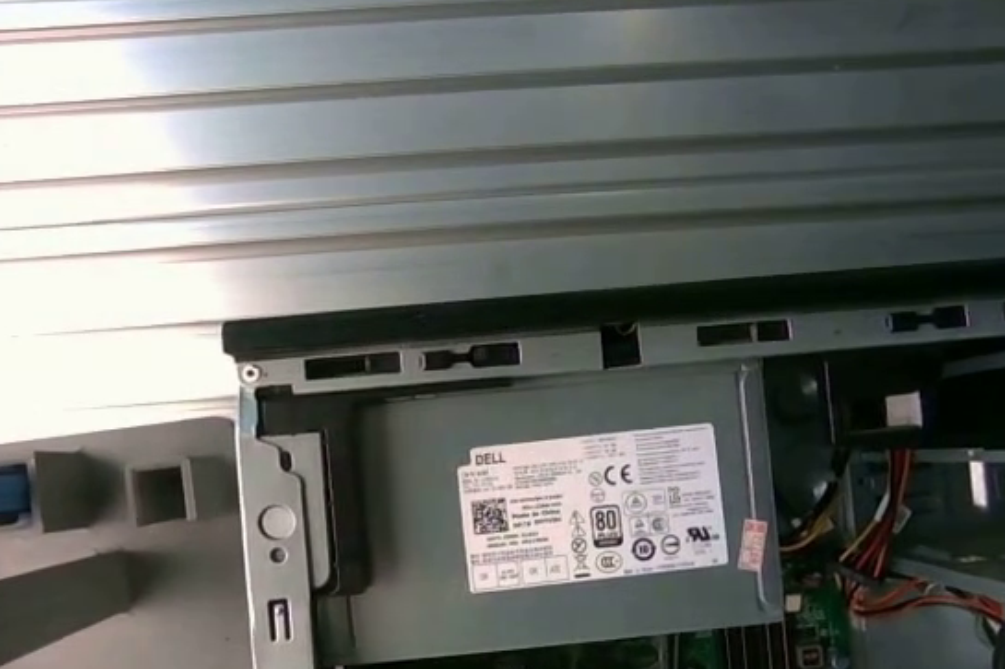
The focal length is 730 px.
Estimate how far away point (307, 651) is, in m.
0.199
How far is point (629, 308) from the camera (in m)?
0.208
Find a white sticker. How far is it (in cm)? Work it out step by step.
Pixel: (620, 504)
Edges: (464, 521), (719, 494)
Size in pixels = √((719 − 464)² + (521 − 494)²) = 256 px
True size ≈ 7.7 cm
Distance from the camera = focal length × true size ÷ size in pixels = 730 × 7.7 ÷ 256 = 22.0 cm
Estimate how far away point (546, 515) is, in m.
0.217
